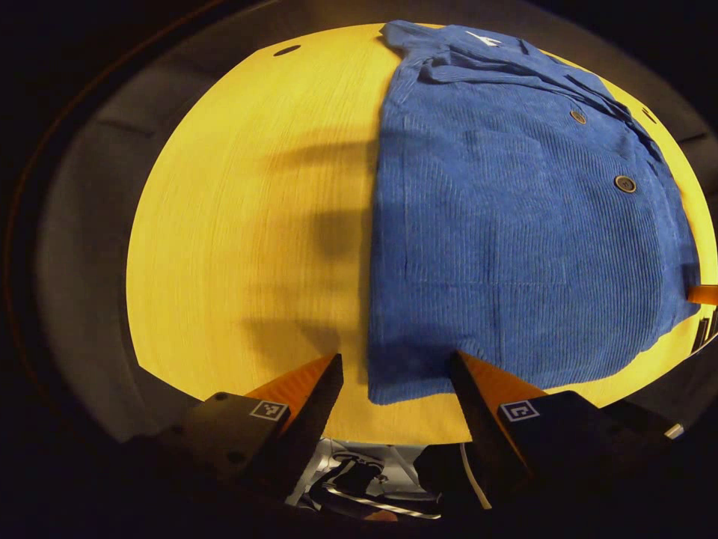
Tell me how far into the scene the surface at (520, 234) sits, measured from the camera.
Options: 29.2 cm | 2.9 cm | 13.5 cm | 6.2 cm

13.5 cm

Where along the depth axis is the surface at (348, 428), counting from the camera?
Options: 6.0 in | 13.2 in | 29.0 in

6.0 in

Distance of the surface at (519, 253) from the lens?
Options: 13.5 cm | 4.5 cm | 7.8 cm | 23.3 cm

13.5 cm

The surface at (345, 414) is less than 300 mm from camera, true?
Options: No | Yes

Yes

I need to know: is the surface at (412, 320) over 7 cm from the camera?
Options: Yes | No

Yes

